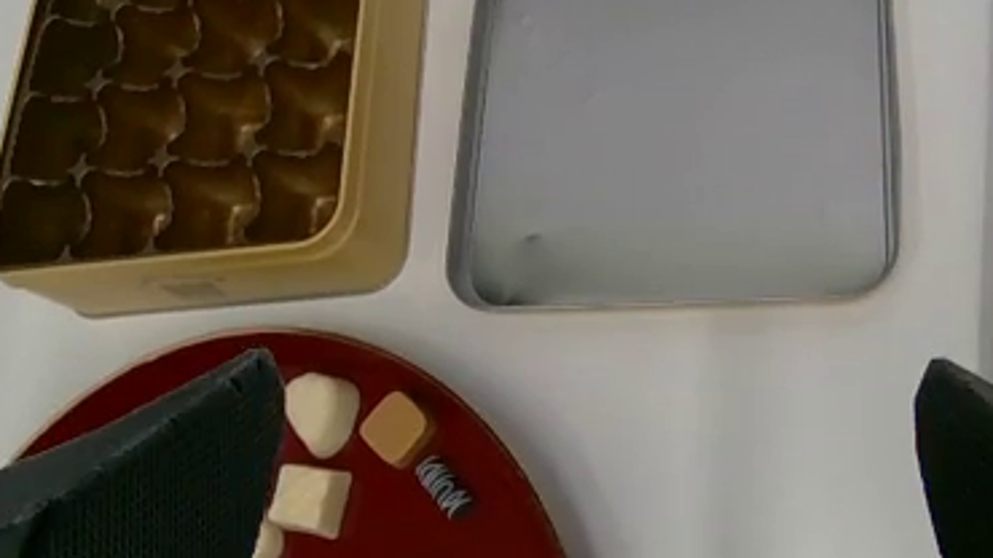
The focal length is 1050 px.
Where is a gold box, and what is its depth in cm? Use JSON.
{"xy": [213, 114], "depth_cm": 47.4}
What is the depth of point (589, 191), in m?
0.450
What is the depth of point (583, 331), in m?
0.429
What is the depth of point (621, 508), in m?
0.400
